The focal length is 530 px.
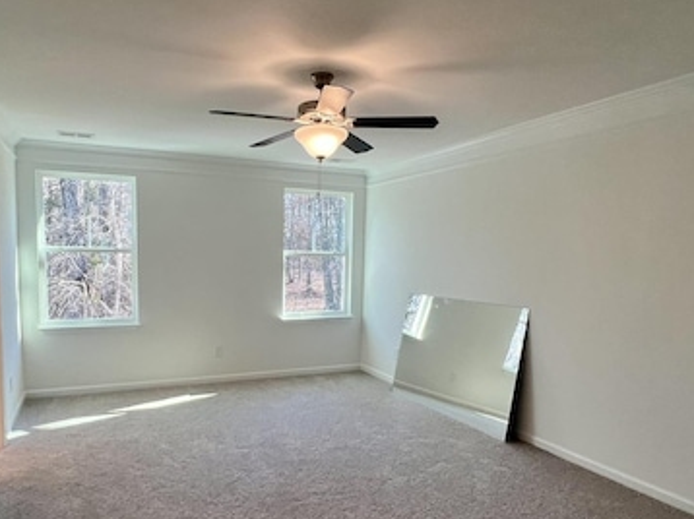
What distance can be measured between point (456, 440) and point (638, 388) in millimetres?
1288

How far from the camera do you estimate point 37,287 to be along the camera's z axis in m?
4.53

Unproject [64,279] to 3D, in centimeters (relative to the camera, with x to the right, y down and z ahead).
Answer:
(-264, 20, 470)

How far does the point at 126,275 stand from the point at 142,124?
167 centimetres

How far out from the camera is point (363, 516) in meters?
2.74

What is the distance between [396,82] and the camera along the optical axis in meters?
2.99

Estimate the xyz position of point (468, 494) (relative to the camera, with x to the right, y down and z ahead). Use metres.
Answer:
(0.69, 1.39, 3.08)

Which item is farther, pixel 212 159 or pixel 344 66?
pixel 212 159

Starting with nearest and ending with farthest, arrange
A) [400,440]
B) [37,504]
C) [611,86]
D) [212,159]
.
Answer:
[37,504]
[611,86]
[400,440]
[212,159]

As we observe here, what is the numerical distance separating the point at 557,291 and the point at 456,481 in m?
1.52

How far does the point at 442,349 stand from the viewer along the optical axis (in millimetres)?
4847

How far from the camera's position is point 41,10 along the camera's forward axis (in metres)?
2.07

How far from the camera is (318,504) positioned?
2.84 m

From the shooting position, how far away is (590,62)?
2.77 metres

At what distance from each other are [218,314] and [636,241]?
12.1 ft

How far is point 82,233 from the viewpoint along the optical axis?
4753mm

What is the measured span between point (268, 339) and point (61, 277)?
2.14 meters

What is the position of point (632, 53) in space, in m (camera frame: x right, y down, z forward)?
(1.30, -0.94, 2.67)

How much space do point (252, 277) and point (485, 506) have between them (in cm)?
331

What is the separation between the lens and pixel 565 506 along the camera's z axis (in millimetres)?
3000

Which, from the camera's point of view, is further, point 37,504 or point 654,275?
point 654,275

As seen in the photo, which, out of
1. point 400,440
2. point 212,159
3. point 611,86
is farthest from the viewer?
point 212,159

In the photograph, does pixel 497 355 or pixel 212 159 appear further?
pixel 212 159
